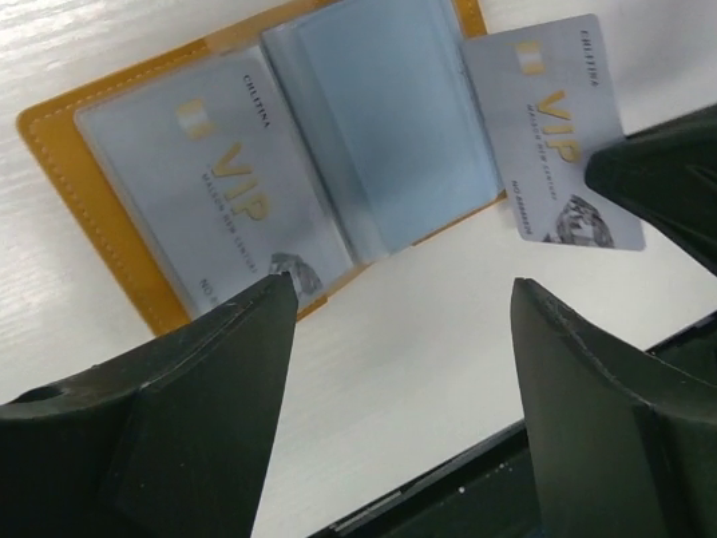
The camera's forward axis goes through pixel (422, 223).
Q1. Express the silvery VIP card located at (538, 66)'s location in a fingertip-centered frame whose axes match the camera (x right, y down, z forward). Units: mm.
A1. (44, -69, 45)

